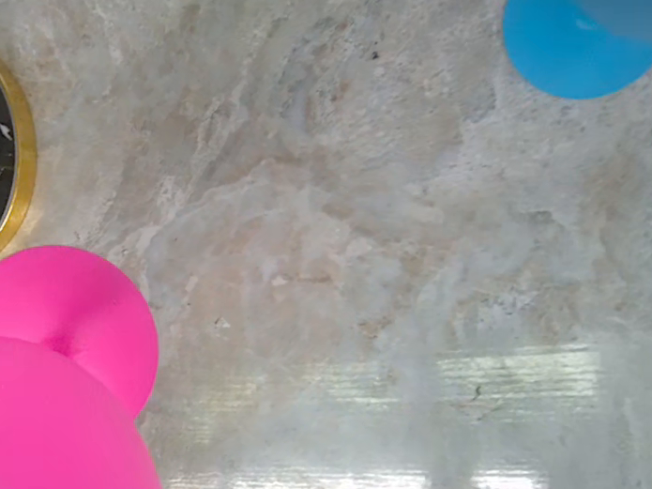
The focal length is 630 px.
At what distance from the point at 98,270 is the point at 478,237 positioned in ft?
0.724

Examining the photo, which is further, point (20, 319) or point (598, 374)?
point (598, 374)

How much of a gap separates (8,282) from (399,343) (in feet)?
0.750

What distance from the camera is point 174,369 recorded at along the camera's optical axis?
385 millimetres

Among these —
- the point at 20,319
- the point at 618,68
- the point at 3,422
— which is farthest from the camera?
the point at 618,68

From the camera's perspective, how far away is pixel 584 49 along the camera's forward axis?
357 millimetres

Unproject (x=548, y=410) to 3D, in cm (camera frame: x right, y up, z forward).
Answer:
(11.3, -8.3, 36.9)

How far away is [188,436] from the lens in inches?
15.22

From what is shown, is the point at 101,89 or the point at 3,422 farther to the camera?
the point at 101,89

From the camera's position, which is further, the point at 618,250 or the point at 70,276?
the point at 618,250

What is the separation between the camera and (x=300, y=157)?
1.224ft

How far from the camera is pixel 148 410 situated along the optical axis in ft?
1.275

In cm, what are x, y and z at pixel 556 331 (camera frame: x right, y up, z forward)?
(11.6, -4.4, 36.7)

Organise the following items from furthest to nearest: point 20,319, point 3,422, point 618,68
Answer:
point 618,68
point 20,319
point 3,422

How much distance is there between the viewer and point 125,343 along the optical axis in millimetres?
220

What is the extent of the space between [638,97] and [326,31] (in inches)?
6.25

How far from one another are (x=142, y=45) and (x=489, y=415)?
28.4 centimetres

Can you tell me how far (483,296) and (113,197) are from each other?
0.224 metres

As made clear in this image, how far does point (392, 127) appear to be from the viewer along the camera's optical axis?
0.369 metres

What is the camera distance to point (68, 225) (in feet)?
1.268

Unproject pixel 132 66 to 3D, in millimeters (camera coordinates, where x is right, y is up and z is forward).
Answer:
(-121, 103, 378)

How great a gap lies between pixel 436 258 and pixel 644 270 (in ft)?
0.324

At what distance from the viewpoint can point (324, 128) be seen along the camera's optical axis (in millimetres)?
372
